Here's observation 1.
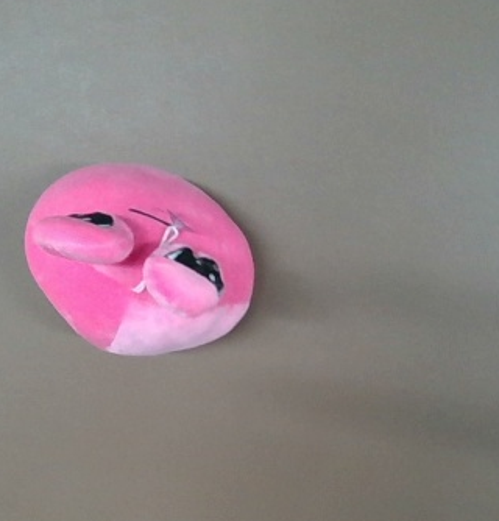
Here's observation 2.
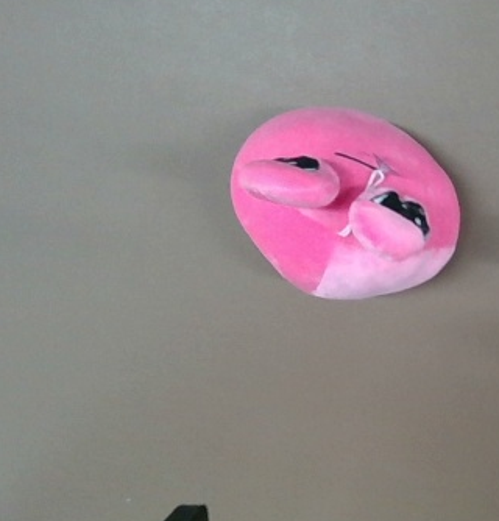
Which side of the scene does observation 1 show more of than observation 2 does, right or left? Right.
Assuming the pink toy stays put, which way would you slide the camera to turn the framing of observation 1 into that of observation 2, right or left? Left.
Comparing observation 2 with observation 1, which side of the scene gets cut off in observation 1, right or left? Left.
